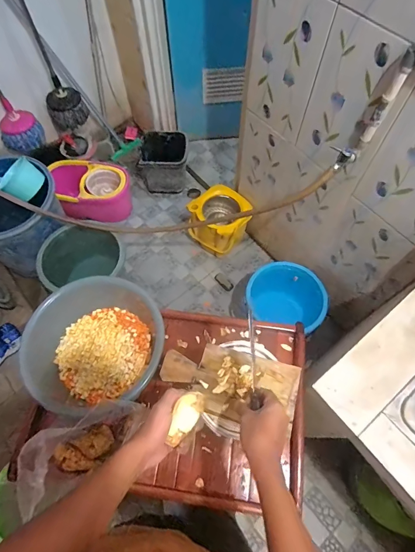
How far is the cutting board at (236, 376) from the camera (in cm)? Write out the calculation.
Edge pixels: (163, 358), (297, 393)
Real size ≈ 26.2 cm
Size in the image = sqrt((297 - 163)^2 + (393 - 358)^2) = 138 px
Focal length ≈ 330 px
Depth = focal length * real size / size in the image = 330 * 26.2 / 138 = 62.7 cm
